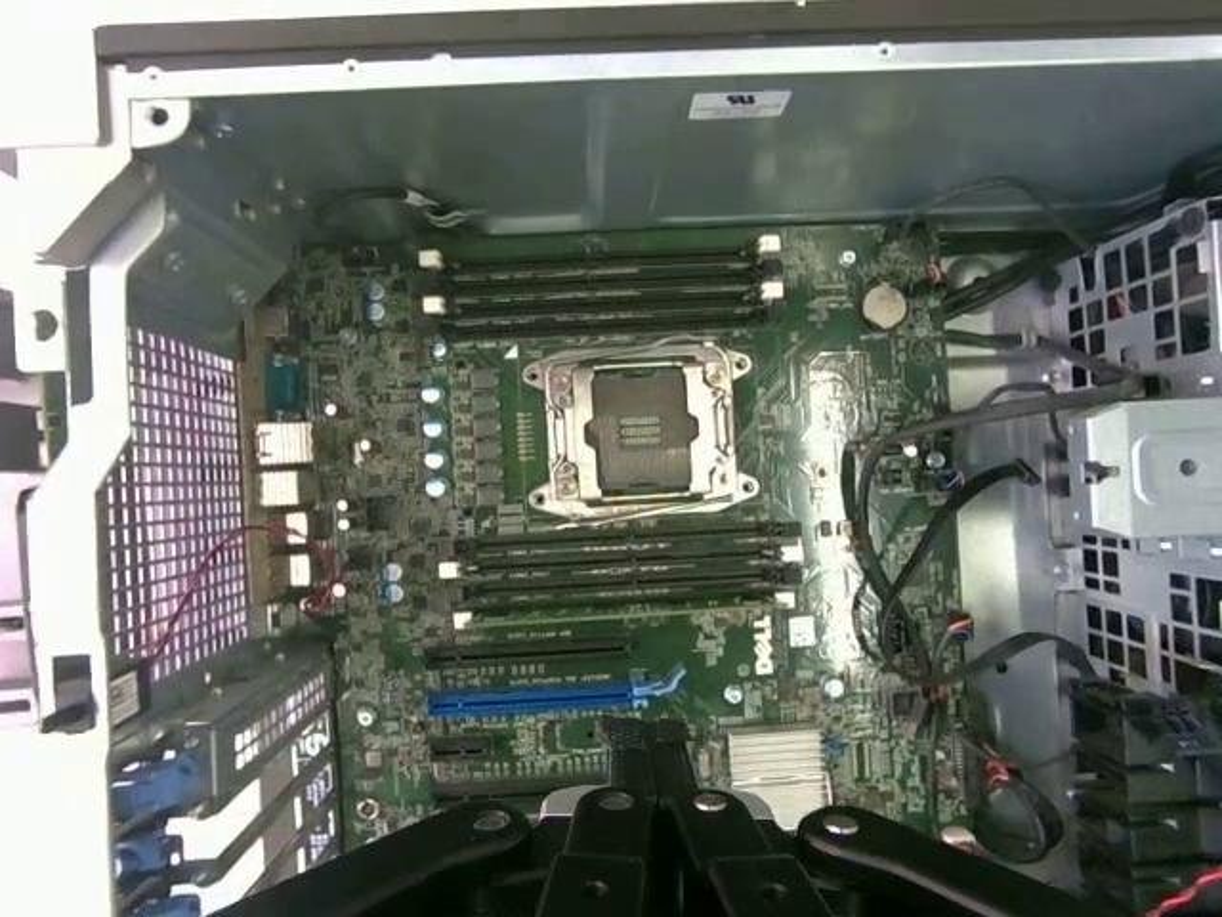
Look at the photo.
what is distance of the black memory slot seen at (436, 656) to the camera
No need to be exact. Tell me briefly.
33 centimetres or so.

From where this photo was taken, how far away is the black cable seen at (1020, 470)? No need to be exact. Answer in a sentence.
The depth is 34 centimetres.

